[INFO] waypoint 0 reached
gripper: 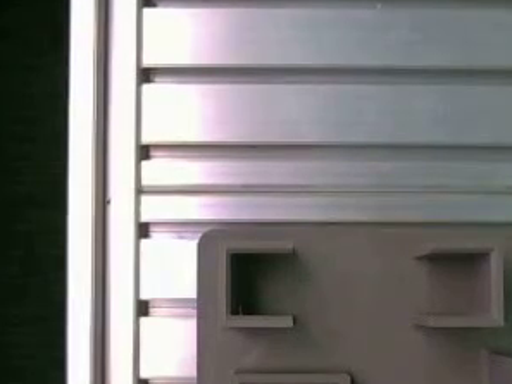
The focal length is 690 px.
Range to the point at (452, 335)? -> 33 cm
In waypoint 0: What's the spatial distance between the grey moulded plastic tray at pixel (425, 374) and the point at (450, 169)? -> 11 cm
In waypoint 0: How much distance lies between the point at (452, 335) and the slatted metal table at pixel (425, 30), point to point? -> 16 cm
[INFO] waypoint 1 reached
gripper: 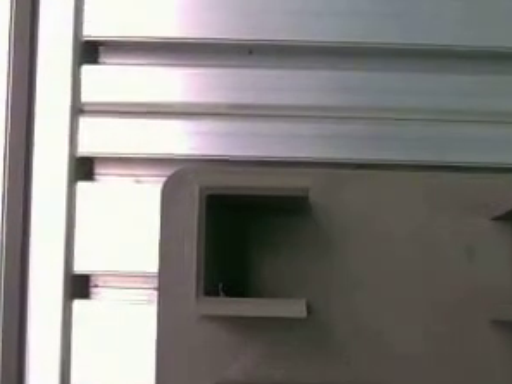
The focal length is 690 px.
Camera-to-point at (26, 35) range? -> 25 cm
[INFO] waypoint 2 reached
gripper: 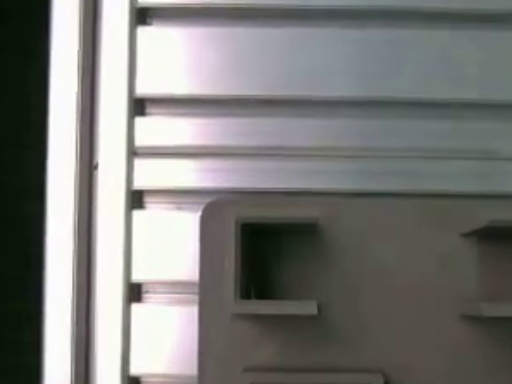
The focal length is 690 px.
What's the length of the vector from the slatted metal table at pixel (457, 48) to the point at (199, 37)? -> 11 cm
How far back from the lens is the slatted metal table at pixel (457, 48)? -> 30 cm
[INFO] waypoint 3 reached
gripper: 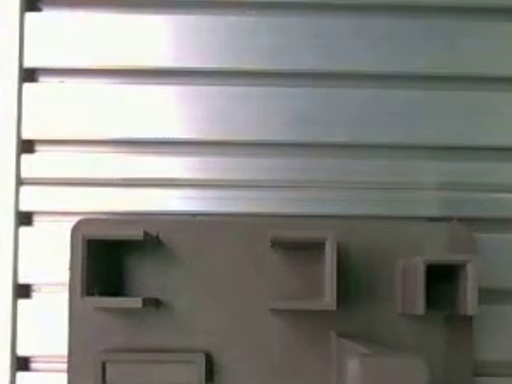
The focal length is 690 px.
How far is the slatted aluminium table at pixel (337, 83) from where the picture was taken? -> 39 cm
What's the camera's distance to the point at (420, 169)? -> 38 cm
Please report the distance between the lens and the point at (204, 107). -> 39 cm
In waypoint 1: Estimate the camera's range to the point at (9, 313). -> 23 cm
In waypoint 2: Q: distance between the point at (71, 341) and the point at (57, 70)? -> 12 cm
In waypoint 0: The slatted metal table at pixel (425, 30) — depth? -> 36 cm
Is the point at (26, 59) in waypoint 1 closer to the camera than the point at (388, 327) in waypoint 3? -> Yes
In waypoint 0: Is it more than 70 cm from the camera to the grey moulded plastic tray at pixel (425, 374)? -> No
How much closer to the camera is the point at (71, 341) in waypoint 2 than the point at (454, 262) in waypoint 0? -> 5 cm
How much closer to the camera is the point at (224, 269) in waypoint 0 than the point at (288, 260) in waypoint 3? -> 7 cm
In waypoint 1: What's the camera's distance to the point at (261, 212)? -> 22 cm
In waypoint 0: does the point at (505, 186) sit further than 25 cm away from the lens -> Yes
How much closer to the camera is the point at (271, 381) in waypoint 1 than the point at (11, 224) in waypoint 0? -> 102 cm
